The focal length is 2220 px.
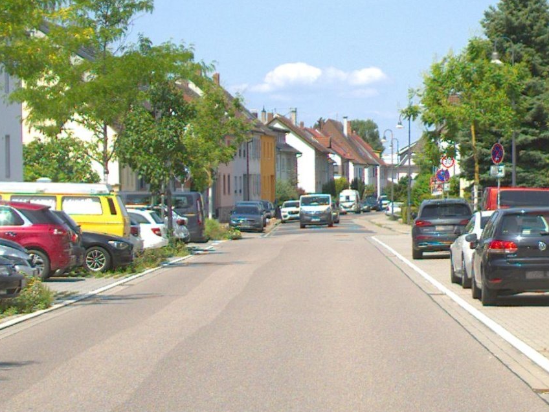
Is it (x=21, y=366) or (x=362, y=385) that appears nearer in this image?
(x=362, y=385)

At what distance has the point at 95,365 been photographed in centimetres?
2111

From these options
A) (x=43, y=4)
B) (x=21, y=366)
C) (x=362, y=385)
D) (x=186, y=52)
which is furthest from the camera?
(x=186, y=52)

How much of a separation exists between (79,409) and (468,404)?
296 cm

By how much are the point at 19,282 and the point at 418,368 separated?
41.0 feet

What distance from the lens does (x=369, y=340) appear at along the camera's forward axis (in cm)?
2470

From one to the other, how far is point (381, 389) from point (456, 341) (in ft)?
20.8

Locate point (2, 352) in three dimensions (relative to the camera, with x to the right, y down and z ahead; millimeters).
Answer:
(-2871, 1536, 23514)

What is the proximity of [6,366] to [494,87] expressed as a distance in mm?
44460

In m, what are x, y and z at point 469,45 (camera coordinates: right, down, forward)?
(5.77, -4.71, 65.56)

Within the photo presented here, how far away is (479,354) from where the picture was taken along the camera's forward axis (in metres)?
22.2

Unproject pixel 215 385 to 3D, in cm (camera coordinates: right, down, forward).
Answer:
(-49, 149, 1847)

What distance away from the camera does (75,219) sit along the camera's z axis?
1769 inches

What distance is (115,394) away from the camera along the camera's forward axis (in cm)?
1777

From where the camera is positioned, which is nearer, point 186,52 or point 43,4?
point 43,4

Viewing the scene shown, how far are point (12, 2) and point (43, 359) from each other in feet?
38.8

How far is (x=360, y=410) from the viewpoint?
16.4 metres

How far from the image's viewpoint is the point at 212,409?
54.3 ft

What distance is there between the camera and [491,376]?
64.0ft

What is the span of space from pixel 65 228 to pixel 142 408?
28390 millimetres

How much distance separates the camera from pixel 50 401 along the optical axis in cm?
1734

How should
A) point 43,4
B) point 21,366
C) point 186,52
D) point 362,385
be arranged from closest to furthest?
1. point 362,385
2. point 21,366
3. point 43,4
4. point 186,52
